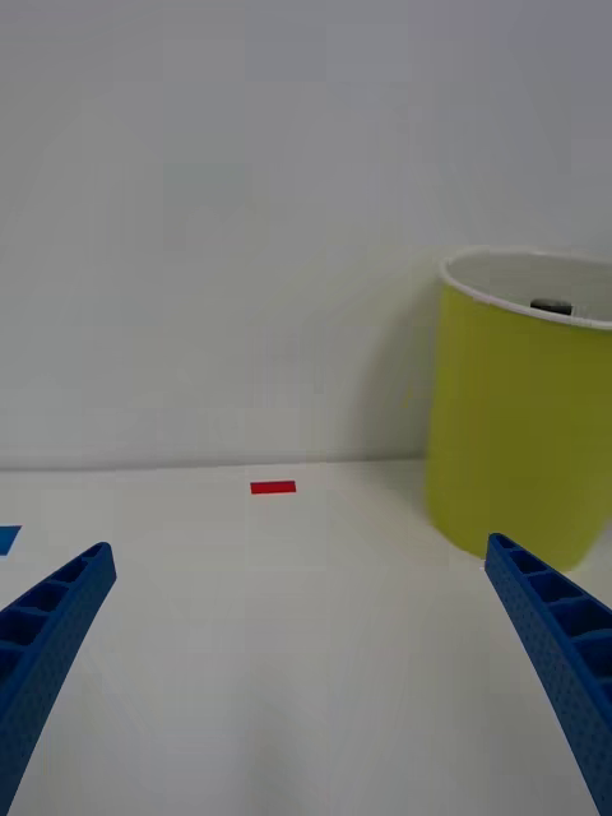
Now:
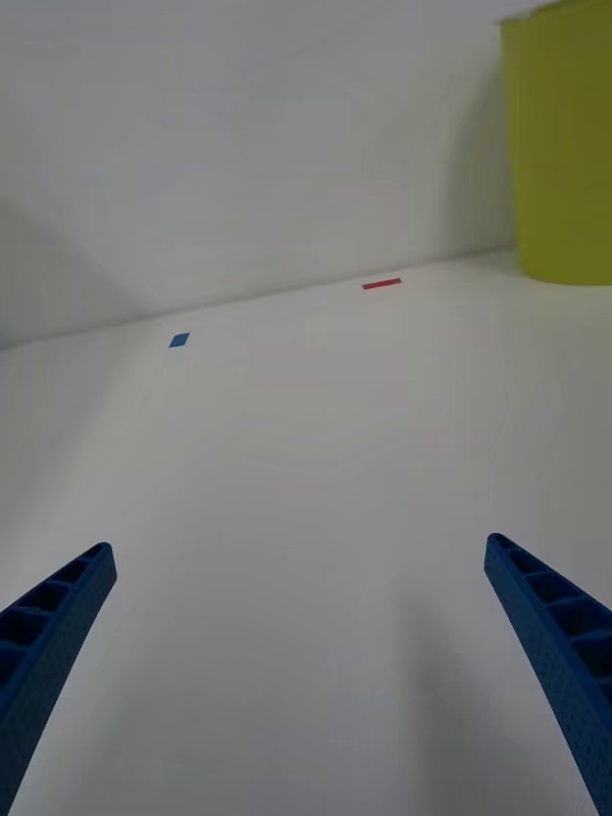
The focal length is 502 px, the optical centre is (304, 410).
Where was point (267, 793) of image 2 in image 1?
out of view
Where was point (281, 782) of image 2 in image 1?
out of view
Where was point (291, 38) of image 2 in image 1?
[207, 214]
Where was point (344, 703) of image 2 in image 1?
out of view
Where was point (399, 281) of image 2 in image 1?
[293, 487]
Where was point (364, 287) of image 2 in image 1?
[252, 487]
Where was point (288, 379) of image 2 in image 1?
[127, 691]
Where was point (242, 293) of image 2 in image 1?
[104, 463]
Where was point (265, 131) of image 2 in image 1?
[159, 303]
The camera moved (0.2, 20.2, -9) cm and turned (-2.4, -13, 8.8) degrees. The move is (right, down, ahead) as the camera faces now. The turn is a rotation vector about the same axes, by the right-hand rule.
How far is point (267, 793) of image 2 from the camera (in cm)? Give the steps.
Match in image 1: out of view, so can't triangulate
Estimated depth ≈ 16.9 cm
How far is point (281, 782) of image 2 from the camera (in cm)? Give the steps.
Match in image 1: out of view, so can't triangulate
Estimated depth ≈ 17.1 cm
